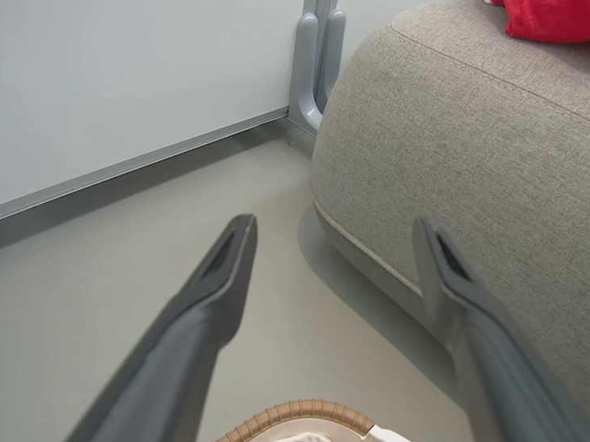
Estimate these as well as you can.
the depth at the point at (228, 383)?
Approx. 41.8 centimetres.

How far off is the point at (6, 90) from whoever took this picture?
Approx. 39.1 centimetres.

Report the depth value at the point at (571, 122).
Approx. 25.5 centimetres.

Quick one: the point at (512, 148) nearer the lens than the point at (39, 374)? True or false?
True.

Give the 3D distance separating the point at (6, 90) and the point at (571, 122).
Approx. 50.2 centimetres.

